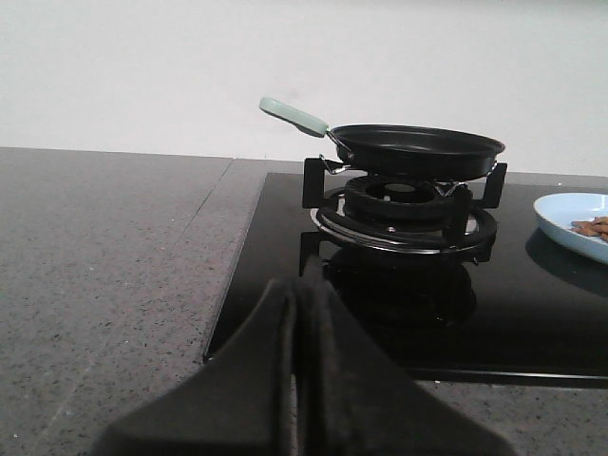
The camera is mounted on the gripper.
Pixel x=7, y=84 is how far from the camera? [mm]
706mm
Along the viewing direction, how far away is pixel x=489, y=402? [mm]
241mm
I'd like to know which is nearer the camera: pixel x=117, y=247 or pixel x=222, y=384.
pixel x=222, y=384
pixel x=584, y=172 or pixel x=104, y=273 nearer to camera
pixel x=104, y=273
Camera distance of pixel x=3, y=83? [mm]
706mm
